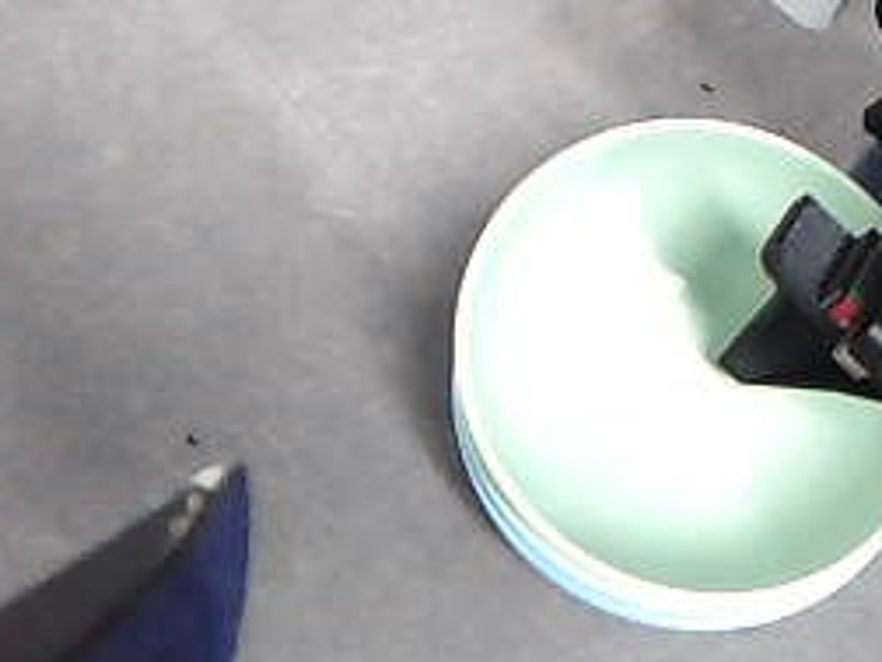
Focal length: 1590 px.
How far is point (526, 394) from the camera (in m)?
0.462
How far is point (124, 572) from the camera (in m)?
0.108
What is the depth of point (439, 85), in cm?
56.2
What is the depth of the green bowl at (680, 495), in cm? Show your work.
True size ≈ 14.8 cm
Edges: (620, 128), (751, 626)
Size in pixels = sqrt((751 - 620)^2 + (626 - 128)^2) = 515 px
Depth = focal length * true size / size in pixels = 1590 * 14.8 / 515 = 45.7 cm
